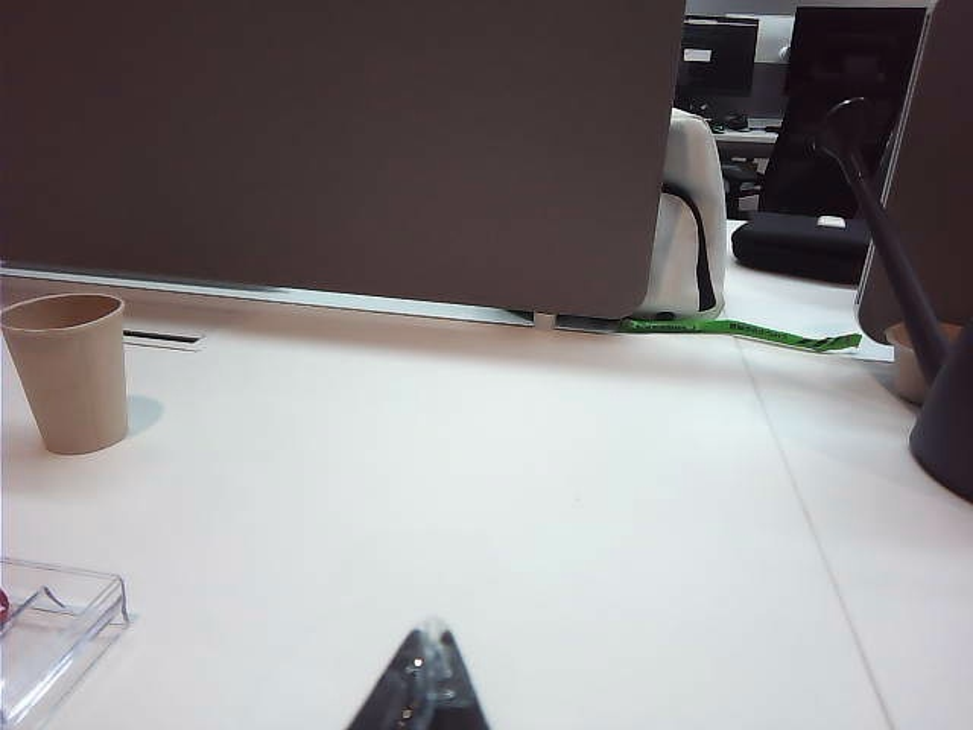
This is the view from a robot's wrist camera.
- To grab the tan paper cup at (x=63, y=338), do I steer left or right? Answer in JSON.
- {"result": "left"}
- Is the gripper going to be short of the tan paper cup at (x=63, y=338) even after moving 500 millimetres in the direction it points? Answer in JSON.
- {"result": false}
